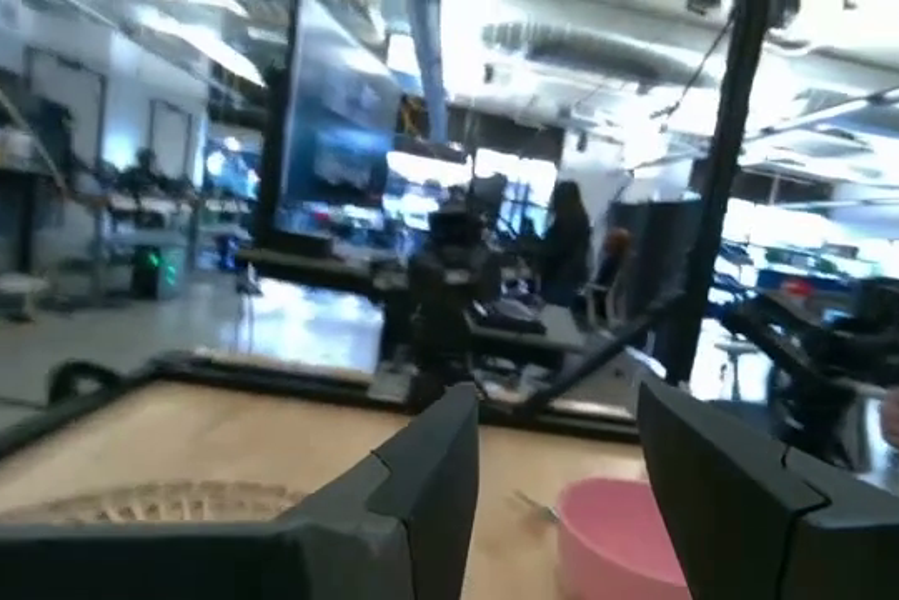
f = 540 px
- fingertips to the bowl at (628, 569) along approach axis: 179 mm.
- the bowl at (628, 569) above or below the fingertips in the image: Below.
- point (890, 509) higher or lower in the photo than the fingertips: Lower.
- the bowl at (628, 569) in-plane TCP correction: 71 mm to the right, 231 mm down.
